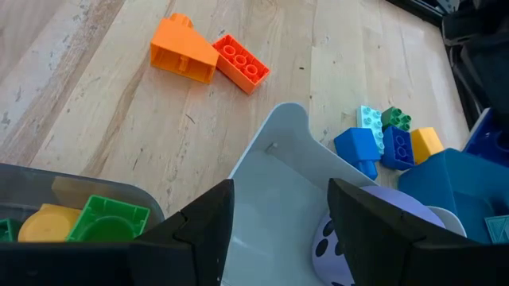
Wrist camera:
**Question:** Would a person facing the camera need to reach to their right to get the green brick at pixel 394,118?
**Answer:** no

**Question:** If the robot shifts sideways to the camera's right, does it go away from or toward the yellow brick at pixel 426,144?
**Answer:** toward

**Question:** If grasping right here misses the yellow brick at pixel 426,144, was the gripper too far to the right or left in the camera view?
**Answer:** left

